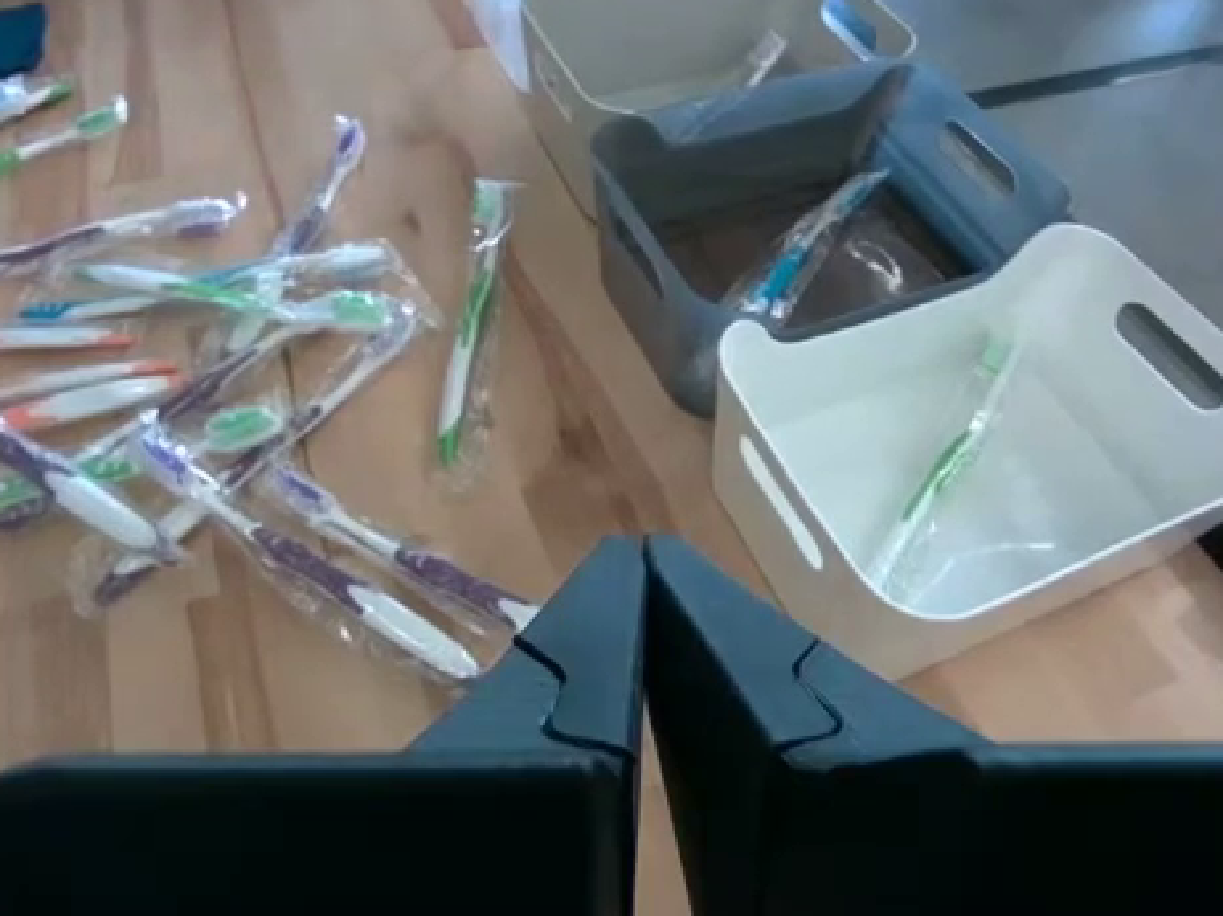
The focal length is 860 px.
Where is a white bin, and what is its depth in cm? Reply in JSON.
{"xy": [1113, 469], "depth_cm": 38.8}
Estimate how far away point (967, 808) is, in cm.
3.8
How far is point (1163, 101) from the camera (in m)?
2.044
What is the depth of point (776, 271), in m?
0.452
